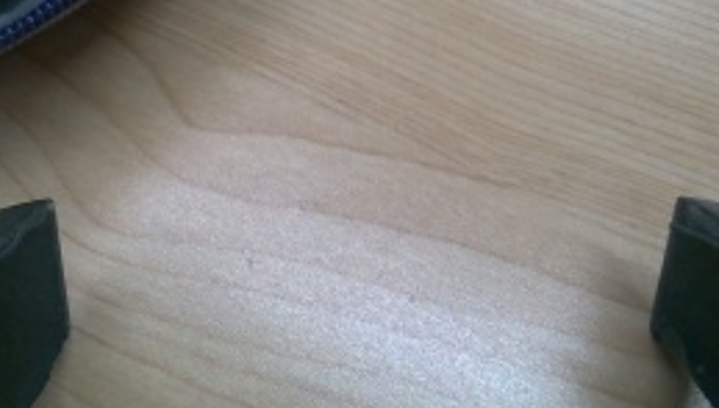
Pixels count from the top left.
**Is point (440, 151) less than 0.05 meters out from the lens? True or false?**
false

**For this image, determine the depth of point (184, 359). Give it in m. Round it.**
0.09

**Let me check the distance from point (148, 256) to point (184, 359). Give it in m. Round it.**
0.02

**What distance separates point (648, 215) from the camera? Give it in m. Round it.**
0.11

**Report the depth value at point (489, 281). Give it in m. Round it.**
0.10

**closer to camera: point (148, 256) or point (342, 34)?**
point (148, 256)

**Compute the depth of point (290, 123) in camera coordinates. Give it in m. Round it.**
0.11

